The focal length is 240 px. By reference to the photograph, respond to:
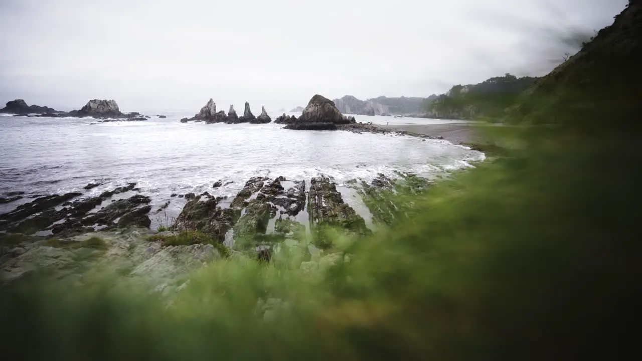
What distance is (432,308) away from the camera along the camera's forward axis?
1198mm

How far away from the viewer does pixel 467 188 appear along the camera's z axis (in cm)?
188

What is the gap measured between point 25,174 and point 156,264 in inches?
729

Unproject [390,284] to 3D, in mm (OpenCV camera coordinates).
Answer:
(415, 621, 1407)

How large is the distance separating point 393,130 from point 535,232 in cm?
4898

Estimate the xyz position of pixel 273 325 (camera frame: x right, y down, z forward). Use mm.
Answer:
(-266, 811, 1320)

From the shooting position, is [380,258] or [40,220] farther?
[40,220]

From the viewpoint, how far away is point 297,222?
8695mm

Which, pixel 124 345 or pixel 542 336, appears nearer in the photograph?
pixel 542 336

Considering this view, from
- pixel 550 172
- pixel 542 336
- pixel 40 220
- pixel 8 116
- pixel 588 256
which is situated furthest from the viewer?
pixel 8 116

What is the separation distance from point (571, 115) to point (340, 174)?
13718mm

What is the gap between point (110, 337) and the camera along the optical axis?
4.08 feet

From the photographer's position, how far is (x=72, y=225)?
27.8ft

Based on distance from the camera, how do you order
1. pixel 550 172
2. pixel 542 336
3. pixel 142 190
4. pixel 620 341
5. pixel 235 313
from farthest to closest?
pixel 142 190 → pixel 550 172 → pixel 235 313 → pixel 542 336 → pixel 620 341

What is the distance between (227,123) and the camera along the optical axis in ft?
226

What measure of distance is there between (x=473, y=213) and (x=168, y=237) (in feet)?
18.9

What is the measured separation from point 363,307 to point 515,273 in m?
0.79

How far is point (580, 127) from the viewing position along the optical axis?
66.5 inches

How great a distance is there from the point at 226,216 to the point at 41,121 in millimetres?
77186

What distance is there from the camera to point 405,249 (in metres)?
1.58

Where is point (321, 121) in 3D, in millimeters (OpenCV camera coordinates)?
(193, -15249, 60469)

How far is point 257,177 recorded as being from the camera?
14852 mm

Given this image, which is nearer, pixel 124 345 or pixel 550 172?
pixel 124 345
